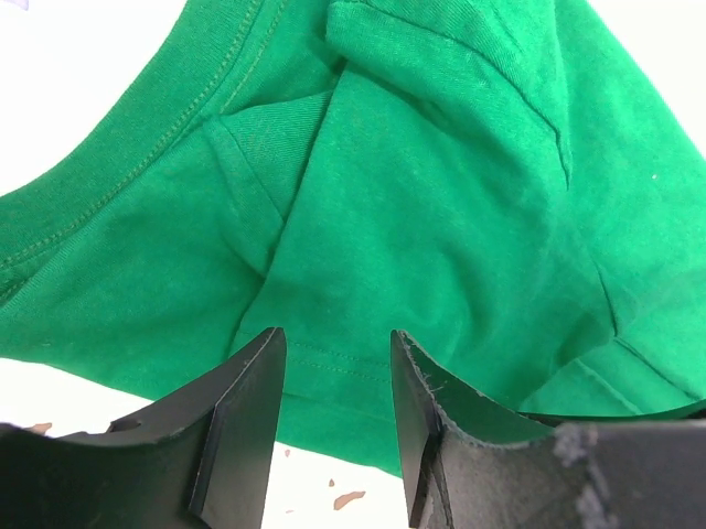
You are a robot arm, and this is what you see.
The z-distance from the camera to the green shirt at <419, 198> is 17 cm.
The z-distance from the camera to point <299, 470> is 21 cm.
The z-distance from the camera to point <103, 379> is 16 cm.
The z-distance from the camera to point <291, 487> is 22 cm.
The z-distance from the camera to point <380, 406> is 21 cm.
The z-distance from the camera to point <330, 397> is 19 cm.
